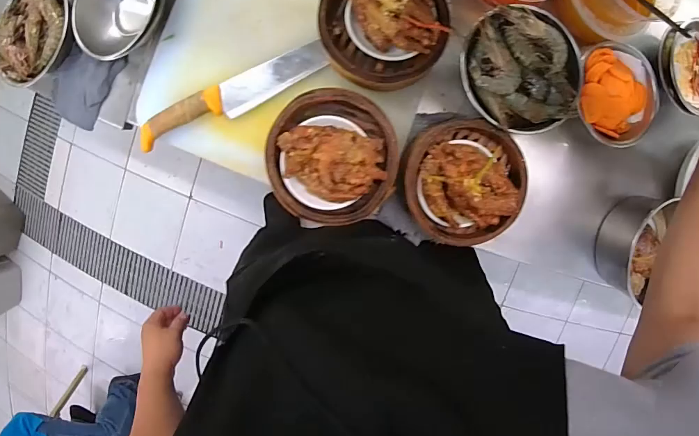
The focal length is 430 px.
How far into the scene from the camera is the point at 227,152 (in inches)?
23.30

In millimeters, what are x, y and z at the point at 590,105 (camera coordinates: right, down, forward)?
(340, -148, 518)

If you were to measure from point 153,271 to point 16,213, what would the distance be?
2.508ft

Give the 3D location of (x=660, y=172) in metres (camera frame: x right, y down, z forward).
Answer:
(0.515, -0.054, 0.572)

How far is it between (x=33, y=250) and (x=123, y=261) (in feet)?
1.616

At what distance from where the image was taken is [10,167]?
4.952ft

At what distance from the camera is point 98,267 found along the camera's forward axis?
5.317 ft

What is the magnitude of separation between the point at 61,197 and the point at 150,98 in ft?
4.367

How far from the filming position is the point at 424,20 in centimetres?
46.1

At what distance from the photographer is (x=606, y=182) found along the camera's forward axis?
595mm

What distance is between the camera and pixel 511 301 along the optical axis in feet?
4.946

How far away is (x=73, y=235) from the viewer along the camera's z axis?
161.6cm

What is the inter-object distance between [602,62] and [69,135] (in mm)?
1808

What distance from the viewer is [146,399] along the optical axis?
53.8cm

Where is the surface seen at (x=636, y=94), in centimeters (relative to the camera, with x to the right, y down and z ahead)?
(44.1, -17.1, 52.9)

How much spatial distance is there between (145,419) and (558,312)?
4.888ft

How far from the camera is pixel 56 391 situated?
168.0cm
